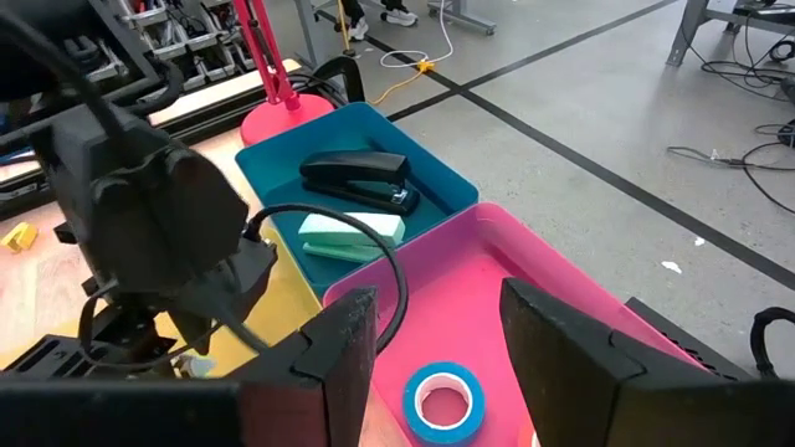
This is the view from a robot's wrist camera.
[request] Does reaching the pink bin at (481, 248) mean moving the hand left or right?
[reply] right
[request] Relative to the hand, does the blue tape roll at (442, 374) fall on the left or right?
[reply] right
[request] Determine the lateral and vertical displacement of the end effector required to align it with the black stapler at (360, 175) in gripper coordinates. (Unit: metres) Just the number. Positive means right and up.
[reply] -0.055, -0.051
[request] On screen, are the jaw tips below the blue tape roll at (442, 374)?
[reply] no
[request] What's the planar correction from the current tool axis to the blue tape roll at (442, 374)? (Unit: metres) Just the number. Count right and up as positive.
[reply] 0.023, -0.162
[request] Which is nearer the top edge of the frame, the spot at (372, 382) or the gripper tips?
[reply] the gripper tips
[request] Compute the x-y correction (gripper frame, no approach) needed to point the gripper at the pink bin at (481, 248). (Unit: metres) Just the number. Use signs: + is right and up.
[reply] 0.074, -0.111
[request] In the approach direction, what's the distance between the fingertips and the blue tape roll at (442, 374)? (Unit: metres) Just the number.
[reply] 0.159
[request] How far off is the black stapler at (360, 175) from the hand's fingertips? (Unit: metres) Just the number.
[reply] 0.367
